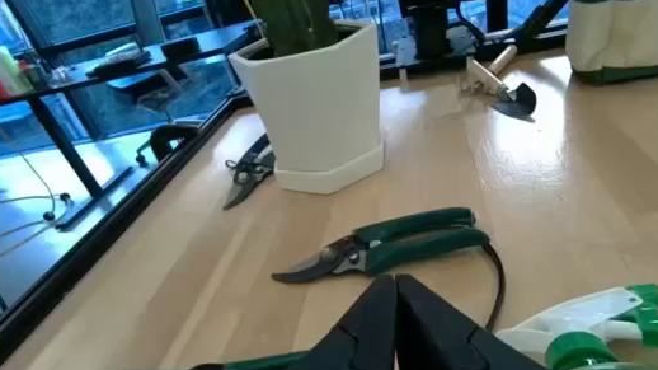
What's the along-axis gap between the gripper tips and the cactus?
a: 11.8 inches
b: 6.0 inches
a: 11.8 inches
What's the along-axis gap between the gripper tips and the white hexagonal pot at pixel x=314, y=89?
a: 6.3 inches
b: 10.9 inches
b: 10.9 inches
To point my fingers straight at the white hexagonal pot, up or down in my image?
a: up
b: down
a: up
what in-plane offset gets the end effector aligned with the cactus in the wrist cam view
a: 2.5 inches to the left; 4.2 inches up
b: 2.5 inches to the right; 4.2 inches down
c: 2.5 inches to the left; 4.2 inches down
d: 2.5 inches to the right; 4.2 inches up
a: 2.5 inches to the left; 4.2 inches up
